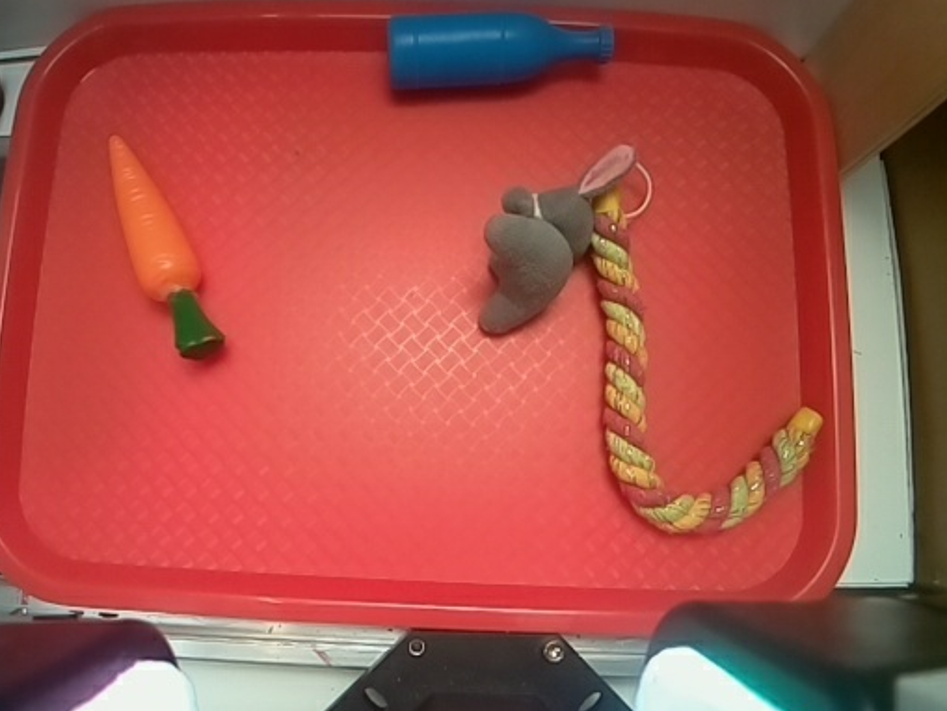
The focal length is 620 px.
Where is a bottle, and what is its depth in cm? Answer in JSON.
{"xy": [492, 51], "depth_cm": 29.4}
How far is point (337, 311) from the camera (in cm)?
30.6
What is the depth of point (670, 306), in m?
0.30
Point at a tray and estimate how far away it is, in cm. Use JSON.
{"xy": [382, 523], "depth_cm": 29.6}
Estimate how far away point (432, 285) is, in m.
0.30
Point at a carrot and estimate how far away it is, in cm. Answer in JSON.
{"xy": [155, 241], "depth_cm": 29.6}
